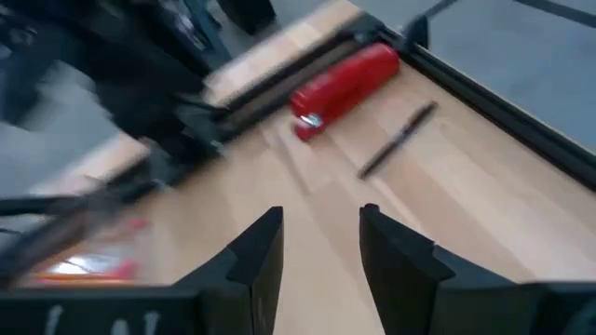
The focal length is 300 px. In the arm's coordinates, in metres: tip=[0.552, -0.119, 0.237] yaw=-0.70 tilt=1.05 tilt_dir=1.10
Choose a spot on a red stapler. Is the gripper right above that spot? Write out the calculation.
Red stapler: pixel (345, 79)
Where the gripper would land: (402, 324)
Offset right in the image ≈ -0.013 m
Offset up in the image ≈ 0.295 m
Image right, in the arm's axes = (cos(yaw), sin(yaw)) = (cos(-0.70), sin(-0.70)) = (0.765, -0.644)
Image up, in the arm's axes = (-sin(yaw), cos(yaw)) = (0.644, 0.765)
Move = offset right × image right + offset up × image up = -0.013 × (0.765, -0.644) + 0.295 × (0.644, 0.765) = (0.180, 0.234) m
New position = tip + move = (0.552, -0.119) + (0.180, 0.234) = (0.732, 0.115) m
Length of the move = √(0.180² + 0.234²) = 0.295 m
Lined up (within 0.02 m)? 0.295 ≥ 0.02, so no
